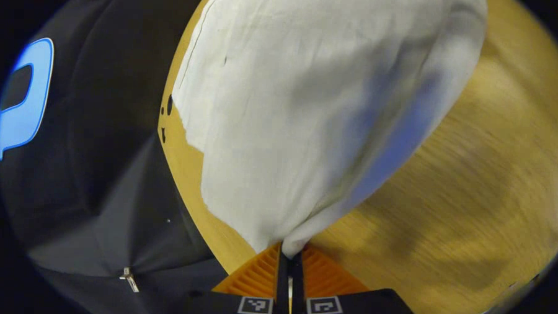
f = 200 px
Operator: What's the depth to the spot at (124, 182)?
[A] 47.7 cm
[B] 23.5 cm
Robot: A
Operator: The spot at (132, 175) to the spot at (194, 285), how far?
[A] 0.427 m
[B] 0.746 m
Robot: A
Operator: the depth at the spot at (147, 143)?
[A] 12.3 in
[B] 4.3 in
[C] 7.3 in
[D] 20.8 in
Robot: D
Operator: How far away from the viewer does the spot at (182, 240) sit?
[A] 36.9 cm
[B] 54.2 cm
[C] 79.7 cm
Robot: B
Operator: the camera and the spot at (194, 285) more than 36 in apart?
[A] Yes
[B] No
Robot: B
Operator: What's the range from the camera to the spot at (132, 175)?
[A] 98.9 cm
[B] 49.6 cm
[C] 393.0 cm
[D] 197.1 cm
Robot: B
